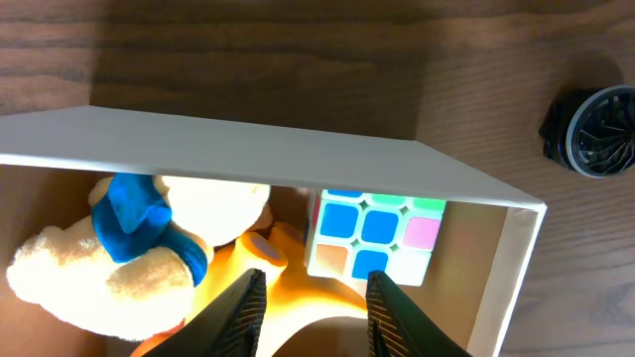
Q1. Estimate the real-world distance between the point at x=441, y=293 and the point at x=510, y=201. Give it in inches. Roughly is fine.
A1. 3

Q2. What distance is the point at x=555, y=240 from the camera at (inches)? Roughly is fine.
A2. 9

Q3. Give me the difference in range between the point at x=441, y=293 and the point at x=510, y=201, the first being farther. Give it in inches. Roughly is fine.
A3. 2

